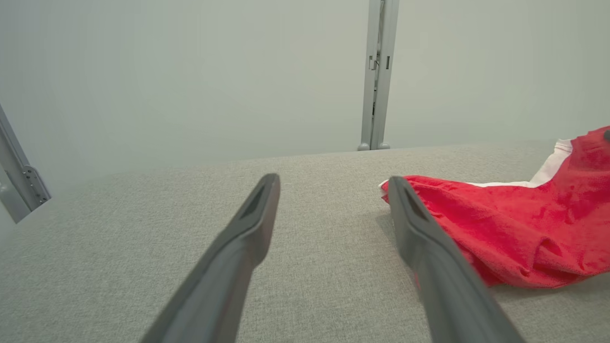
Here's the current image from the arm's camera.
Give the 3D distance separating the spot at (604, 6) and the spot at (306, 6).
0.872 m
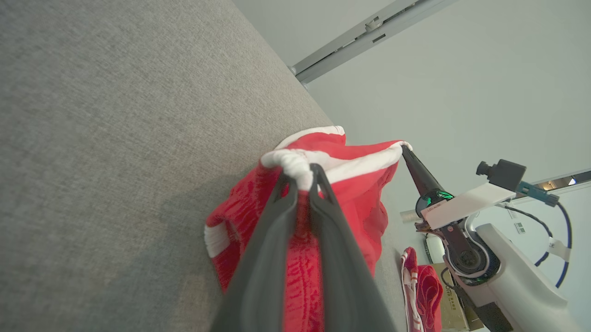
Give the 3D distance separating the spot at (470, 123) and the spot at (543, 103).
0.221 m
